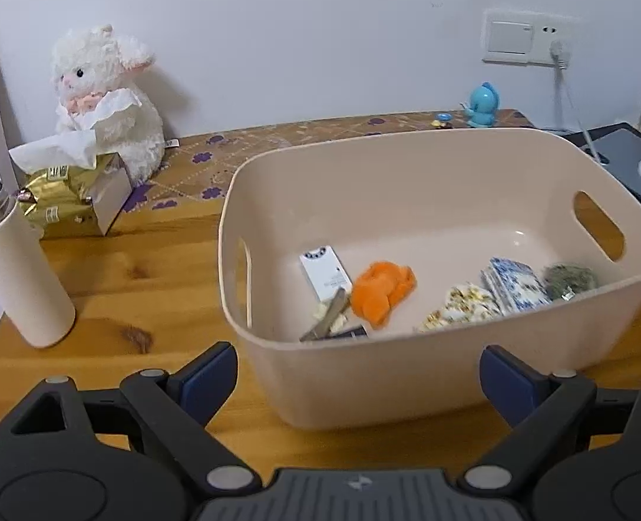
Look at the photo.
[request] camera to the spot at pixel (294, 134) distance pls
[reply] 63.7 cm.
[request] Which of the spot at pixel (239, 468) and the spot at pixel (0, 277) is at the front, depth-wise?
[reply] The spot at pixel (239, 468).
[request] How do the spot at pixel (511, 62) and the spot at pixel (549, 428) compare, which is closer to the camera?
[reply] The spot at pixel (549, 428).
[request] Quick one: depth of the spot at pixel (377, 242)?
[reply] 42.2 cm.
